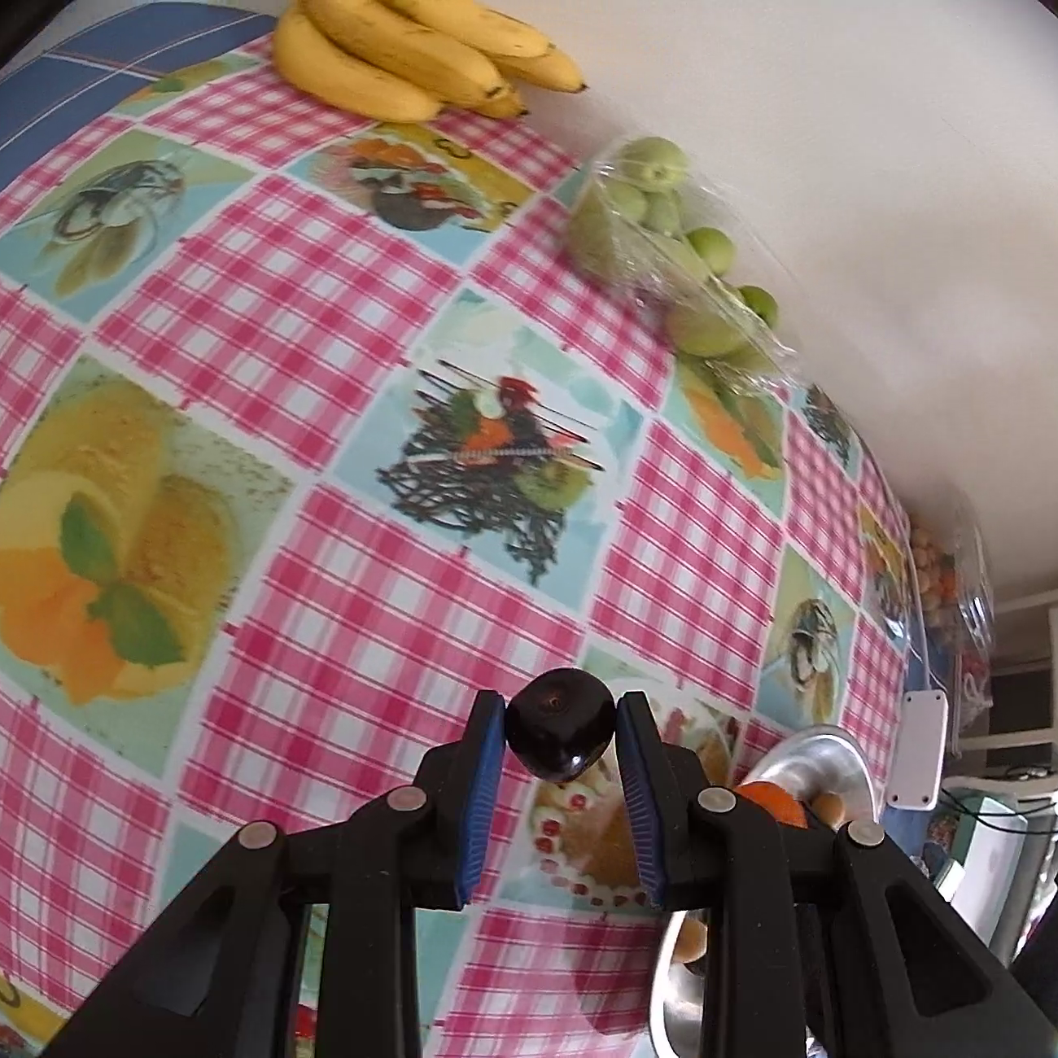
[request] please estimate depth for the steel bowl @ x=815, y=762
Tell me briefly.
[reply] Depth: 27.3 cm.
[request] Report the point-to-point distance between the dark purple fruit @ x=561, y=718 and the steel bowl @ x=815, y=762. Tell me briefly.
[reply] Straight line: 24.3 cm.
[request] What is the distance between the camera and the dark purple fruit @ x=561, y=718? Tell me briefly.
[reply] Maybe 11.7 cm.
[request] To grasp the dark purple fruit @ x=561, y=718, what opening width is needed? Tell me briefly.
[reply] Roughly 2.8 cm.
